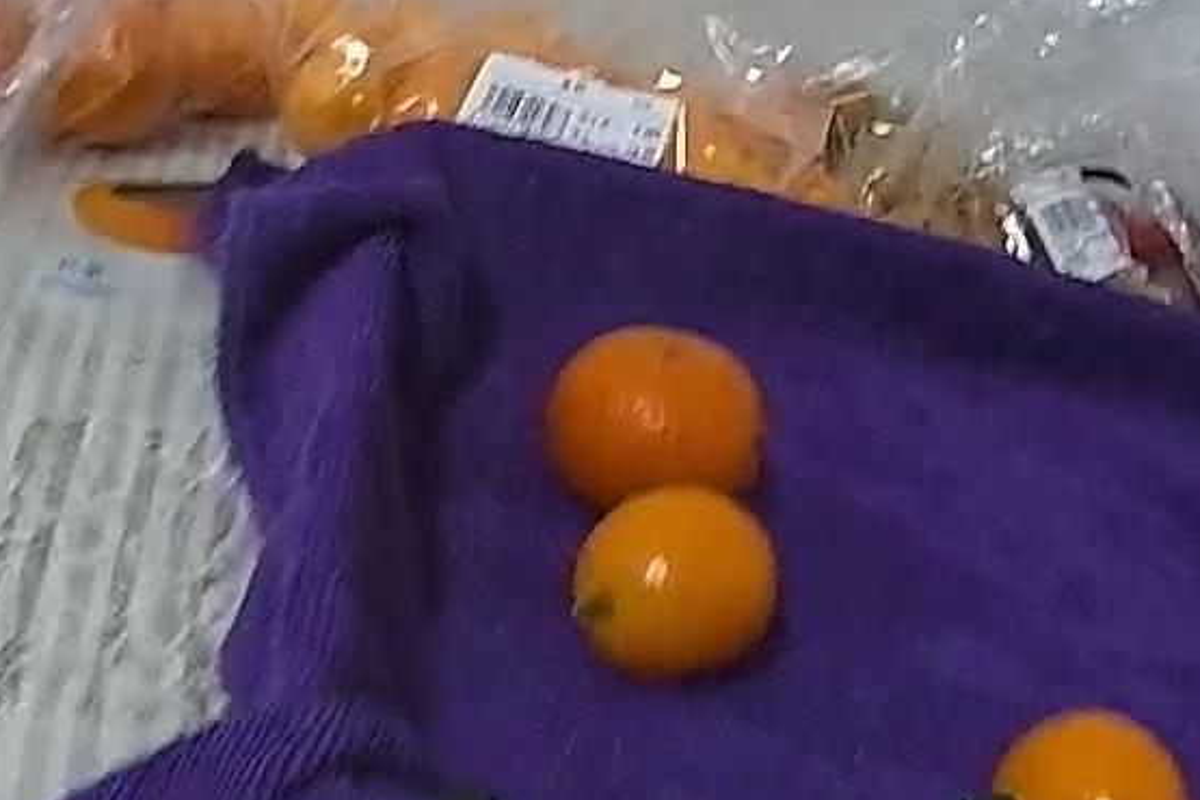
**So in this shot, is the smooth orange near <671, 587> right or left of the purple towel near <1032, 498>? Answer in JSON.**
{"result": "left"}

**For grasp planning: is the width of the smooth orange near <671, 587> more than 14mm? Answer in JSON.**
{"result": true}

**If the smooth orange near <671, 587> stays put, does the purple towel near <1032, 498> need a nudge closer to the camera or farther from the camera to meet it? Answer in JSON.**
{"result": "closer"}

